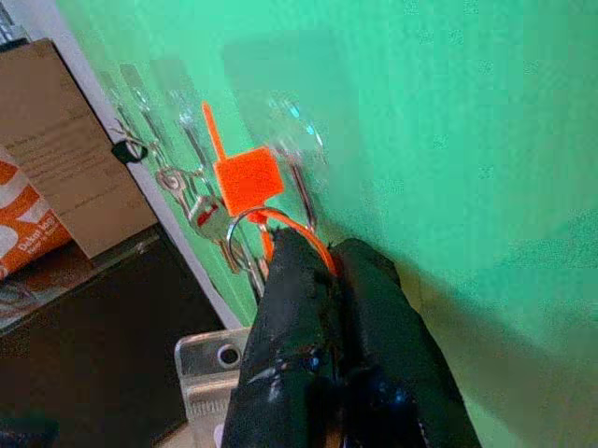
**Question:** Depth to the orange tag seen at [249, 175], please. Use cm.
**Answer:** It's roughly 10.6 cm from the lens.

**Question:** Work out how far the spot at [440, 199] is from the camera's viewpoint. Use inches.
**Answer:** The spot at [440, 199] sits about 2.7 in away.

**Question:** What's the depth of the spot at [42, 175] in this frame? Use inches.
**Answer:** The depth is 27.0 in.

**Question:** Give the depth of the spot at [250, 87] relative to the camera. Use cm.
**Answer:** Maybe 10.5 cm.

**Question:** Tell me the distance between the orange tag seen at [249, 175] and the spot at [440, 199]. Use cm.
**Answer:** About 5.5 cm, straight-line.

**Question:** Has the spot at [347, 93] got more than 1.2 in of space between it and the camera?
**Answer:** yes

